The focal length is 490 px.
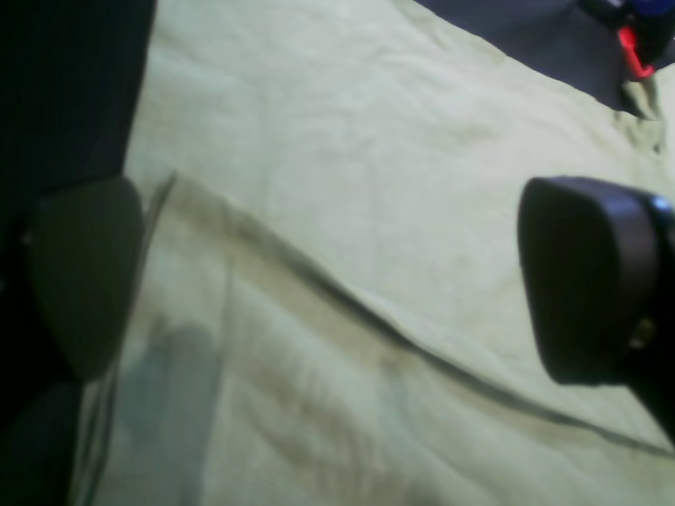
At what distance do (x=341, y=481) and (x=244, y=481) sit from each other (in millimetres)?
44

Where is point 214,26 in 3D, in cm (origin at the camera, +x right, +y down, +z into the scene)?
(-6.4, -11.8, 24.9)

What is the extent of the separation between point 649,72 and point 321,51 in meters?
0.38

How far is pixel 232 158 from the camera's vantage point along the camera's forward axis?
236 mm

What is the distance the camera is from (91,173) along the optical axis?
0.20 m

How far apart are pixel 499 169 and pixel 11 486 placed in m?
0.31

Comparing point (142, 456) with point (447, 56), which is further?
point (447, 56)

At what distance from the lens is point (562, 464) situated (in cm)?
28.3

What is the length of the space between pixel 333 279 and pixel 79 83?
0.471 feet

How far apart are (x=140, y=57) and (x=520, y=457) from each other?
28.3cm

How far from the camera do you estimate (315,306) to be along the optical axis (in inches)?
9.32

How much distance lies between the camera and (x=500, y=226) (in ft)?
1.04

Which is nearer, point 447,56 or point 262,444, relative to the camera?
point 262,444

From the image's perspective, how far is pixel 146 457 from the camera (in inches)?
7.20

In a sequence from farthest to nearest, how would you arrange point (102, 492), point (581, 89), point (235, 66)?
point (581, 89), point (235, 66), point (102, 492)

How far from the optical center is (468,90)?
0.34 metres

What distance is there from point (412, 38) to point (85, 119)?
8.54 inches

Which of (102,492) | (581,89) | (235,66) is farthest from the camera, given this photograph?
(581,89)

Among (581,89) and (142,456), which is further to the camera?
(581,89)

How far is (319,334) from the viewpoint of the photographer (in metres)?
0.23

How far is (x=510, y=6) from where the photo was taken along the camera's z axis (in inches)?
15.35

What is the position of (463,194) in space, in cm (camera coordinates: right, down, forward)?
(8.0, -3.8, 31.0)

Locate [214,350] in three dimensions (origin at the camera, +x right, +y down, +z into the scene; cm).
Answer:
(-5.1, 4.0, 20.6)
